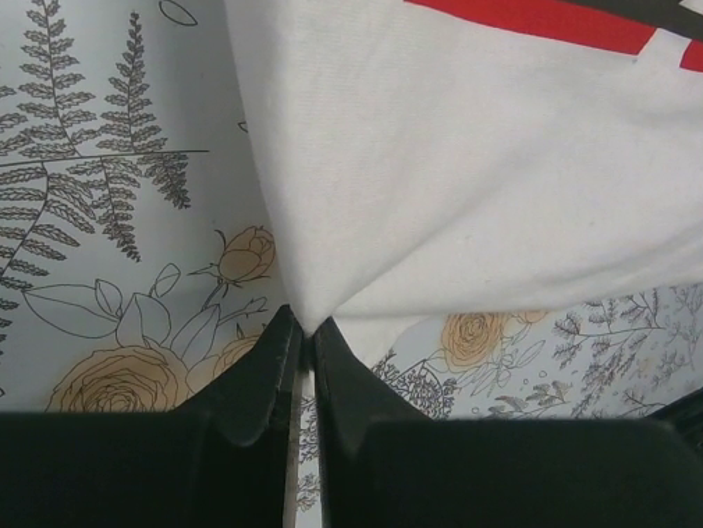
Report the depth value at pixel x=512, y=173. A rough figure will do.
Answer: Depth: 7 inches.
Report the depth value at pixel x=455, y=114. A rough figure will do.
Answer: Depth: 6 inches.
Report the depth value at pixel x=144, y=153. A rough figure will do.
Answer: Depth: 5 inches.
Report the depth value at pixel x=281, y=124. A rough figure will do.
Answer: Depth: 5 inches.
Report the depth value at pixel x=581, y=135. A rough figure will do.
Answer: Depth: 7 inches.
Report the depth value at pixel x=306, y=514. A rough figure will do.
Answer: Depth: 5 inches.
